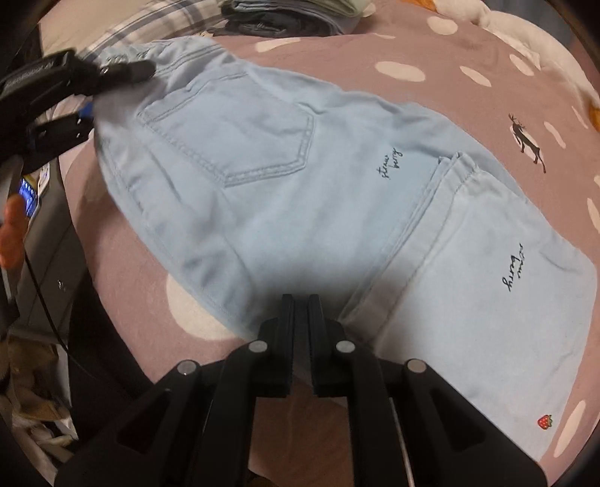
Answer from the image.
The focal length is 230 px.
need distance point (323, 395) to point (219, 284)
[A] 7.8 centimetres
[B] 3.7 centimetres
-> A
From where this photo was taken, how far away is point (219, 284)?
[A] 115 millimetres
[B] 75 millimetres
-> A
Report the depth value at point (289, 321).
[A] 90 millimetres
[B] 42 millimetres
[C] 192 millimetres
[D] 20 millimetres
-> A
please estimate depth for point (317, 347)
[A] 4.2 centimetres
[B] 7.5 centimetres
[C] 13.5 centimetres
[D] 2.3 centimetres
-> B
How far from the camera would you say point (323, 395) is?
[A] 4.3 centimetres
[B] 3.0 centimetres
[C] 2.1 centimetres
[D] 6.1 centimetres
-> D
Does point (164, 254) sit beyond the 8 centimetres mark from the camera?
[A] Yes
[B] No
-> A
